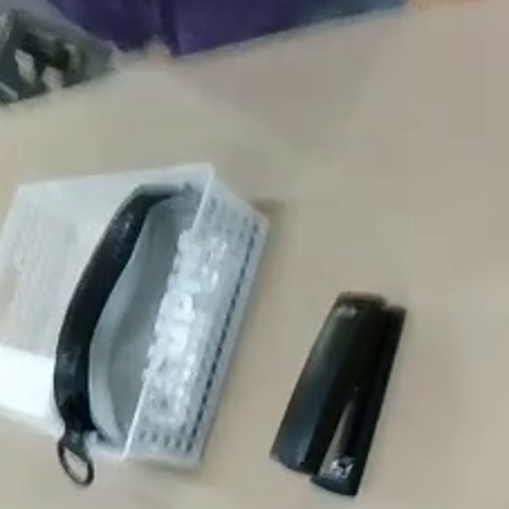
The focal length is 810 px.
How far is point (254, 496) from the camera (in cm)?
52.6
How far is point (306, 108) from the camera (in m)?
0.605
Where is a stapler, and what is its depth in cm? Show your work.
Position in the image: (337, 393)
Endpoints: (311, 478), (372, 295)
Span in pixels = √((372 - 311)² + (478 - 295)²) = 193 px
True span ≈ 11.2 cm
Distance from the camera = focal length · true span / span in pixels = 810 · 11.2 / 193 = 47.0 cm
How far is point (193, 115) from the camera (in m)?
0.716
